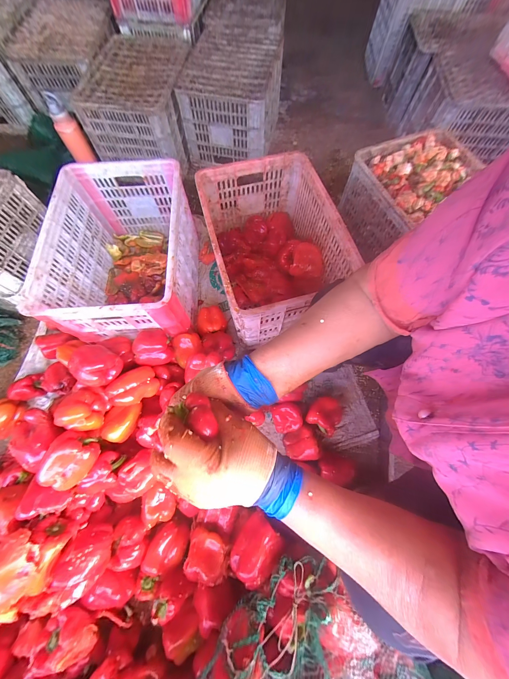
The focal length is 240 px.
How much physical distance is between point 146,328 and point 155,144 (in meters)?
0.769

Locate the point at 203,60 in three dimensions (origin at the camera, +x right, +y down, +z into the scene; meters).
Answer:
(-0.188, -1.036, 0.889)

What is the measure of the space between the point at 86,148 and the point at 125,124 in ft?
0.842

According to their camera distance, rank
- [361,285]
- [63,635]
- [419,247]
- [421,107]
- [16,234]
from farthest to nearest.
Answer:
[421,107] → [16,234] → [63,635] → [361,285] → [419,247]

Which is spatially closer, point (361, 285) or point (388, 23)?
point (361, 285)

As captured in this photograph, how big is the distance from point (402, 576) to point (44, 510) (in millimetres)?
682

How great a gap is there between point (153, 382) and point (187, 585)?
0.465 m

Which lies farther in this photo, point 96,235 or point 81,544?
point 96,235

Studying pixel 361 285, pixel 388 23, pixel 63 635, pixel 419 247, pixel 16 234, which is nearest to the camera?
pixel 419 247

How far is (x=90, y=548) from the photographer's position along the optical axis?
1.734 ft

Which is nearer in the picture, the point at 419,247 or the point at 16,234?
the point at 419,247

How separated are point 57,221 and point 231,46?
921mm

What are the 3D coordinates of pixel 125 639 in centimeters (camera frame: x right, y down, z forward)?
(-29.7, 68.9, 54.9)

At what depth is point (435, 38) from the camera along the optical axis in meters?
1.087

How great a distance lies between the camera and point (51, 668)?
1.451 feet

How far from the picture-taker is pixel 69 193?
711 mm

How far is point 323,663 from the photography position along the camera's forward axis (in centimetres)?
39.4

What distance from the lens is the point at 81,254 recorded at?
2.484ft

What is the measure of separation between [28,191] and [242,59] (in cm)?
87.6

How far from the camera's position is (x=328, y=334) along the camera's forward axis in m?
0.295

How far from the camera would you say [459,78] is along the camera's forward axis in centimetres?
96.4

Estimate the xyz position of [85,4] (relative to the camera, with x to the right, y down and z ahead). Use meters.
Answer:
(-0.722, -1.427, 1.019)

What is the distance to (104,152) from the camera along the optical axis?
0.976 metres
